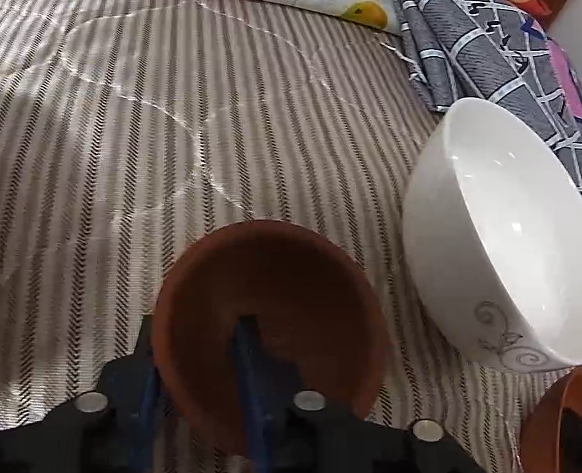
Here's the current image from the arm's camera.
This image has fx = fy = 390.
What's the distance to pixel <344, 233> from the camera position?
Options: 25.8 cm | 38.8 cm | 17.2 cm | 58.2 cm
17.2 cm
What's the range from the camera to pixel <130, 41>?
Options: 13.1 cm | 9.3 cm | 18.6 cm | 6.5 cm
18.6 cm
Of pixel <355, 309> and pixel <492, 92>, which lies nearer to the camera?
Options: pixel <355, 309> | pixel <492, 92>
pixel <355, 309>
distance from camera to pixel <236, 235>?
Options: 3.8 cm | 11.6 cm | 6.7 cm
11.6 cm
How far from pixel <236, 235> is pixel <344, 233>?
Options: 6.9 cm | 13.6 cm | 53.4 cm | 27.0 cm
6.9 cm
